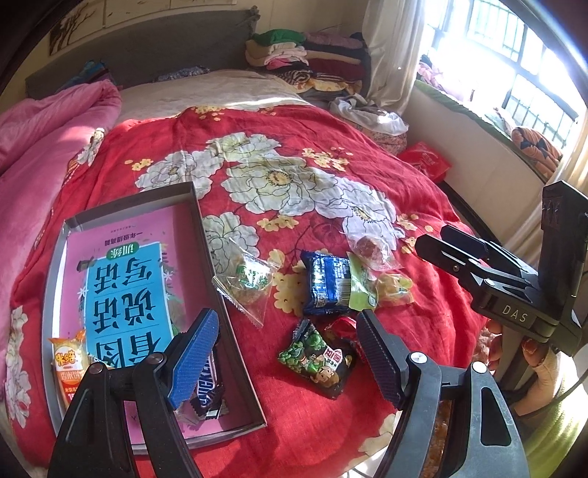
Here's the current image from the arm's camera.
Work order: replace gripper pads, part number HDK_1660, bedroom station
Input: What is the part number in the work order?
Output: The part number is HDK_1660.
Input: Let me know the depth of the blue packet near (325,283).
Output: 227 mm.
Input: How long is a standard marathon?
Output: About 42.2 kilometres
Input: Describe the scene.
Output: Two black grippers reach over a bed covered with a red floral bedspread, where several small snack packets are scattered. A shallow grey-rimmed box on the left holds a few more packets and has a blue panel with Chinese writing in it. Folded clothes are stacked at the back, and a bright window is on the right.
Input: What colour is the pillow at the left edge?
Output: The pillow is pink.
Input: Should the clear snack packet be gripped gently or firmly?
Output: Gently
